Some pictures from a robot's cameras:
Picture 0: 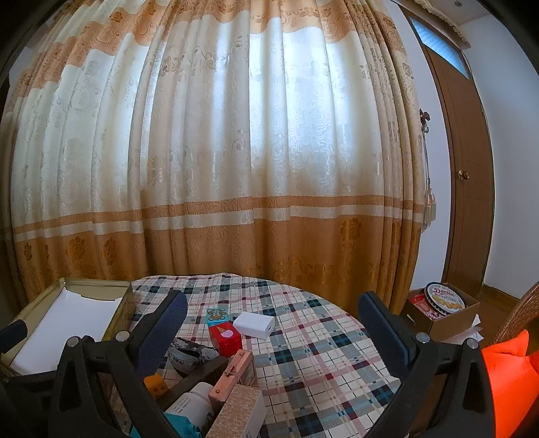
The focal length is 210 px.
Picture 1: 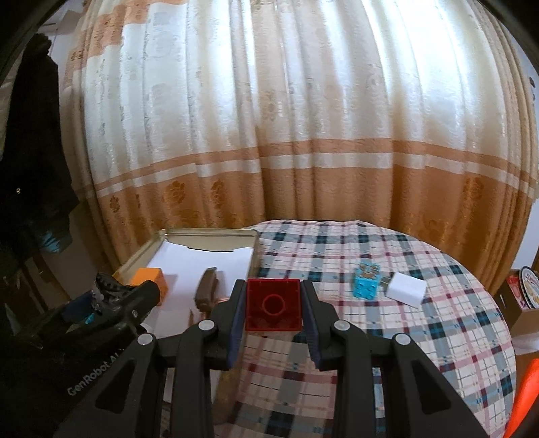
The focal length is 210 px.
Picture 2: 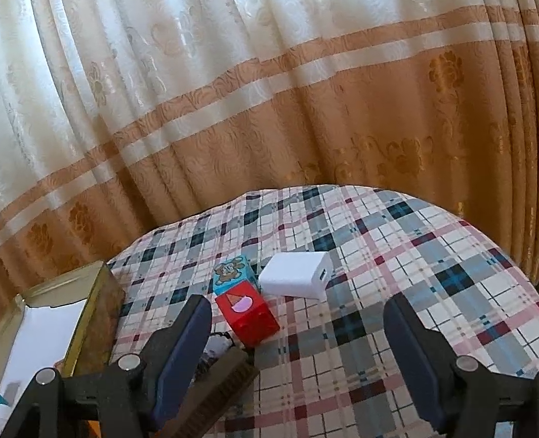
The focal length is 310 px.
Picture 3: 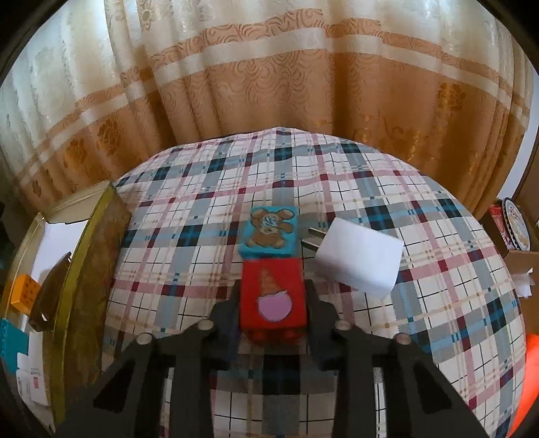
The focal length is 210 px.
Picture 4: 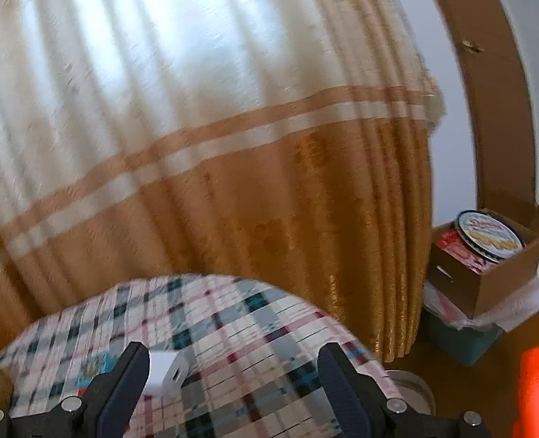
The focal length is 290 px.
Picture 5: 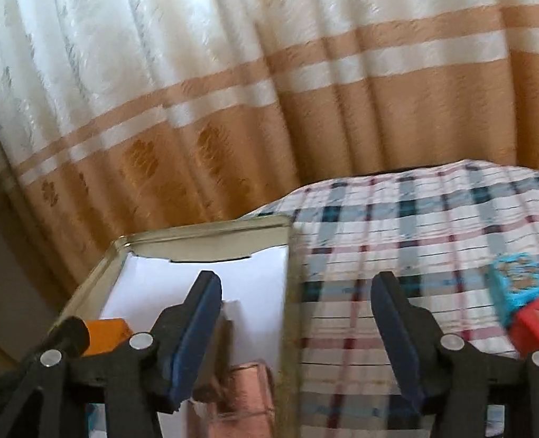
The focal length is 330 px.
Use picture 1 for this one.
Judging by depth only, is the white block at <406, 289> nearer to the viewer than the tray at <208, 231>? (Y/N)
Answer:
Y.
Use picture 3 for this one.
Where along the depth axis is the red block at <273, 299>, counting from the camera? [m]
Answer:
0.094 m.
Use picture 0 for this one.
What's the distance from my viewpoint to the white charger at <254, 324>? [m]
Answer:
0.277 m.
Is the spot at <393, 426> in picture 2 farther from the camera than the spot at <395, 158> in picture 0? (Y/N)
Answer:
N.
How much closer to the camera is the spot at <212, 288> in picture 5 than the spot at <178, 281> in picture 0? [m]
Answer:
0.334 m.
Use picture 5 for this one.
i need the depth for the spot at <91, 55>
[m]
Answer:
0.482 m.
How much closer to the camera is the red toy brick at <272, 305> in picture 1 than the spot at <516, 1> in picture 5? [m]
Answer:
0.139 m.
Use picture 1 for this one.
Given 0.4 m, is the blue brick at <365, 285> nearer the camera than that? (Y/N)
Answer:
Y.
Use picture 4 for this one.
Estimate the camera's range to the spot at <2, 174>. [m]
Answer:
0.326 m.
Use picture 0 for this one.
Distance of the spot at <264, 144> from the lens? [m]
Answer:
0.547 m.
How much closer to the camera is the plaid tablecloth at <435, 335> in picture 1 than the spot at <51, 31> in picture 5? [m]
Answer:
0.322 m.
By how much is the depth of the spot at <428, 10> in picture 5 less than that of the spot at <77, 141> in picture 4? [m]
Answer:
0.062 m.
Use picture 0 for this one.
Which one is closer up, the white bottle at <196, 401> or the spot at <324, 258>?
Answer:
The white bottle at <196, 401>.
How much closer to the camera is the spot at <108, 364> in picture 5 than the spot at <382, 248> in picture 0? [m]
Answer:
0.539 m.
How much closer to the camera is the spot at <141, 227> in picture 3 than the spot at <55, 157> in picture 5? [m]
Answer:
0.521 m.
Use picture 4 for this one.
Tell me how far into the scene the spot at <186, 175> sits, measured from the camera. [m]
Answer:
0.440 m.
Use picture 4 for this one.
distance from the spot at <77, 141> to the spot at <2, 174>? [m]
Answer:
0.164 m.
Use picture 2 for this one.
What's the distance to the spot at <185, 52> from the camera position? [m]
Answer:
0.423 m.
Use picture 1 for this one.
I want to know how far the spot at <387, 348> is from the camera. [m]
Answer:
0.062 m.
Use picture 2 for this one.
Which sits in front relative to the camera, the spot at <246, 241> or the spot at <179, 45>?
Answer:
The spot at <246, 241>.
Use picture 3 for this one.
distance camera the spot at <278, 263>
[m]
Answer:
0.107 m.
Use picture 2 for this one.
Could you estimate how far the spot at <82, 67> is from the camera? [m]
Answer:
0.432 m.
